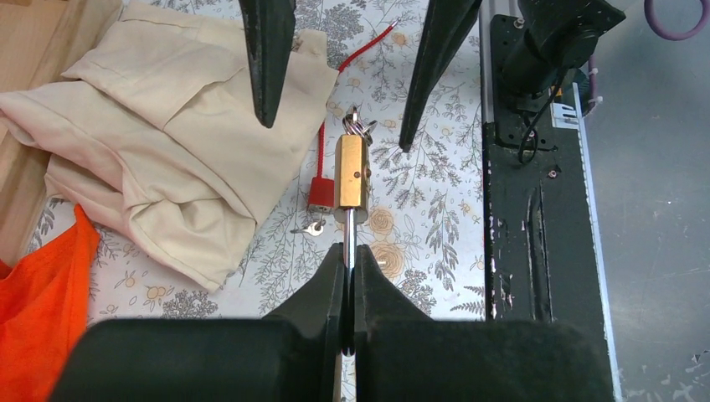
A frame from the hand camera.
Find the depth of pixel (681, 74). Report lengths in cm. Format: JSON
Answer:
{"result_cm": 50.0}
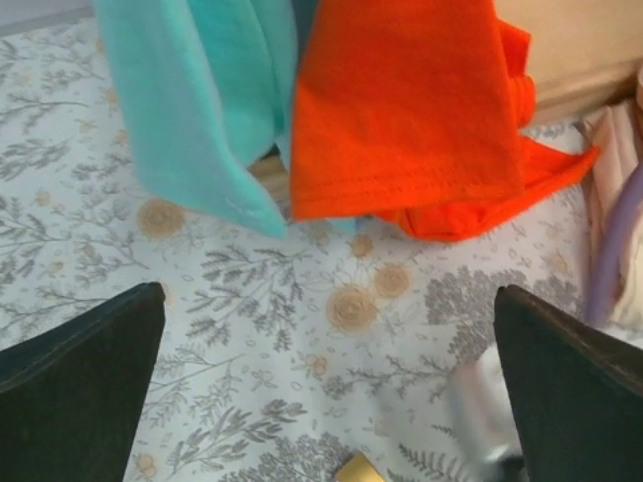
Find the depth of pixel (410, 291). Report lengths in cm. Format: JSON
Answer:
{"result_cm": 47.4}
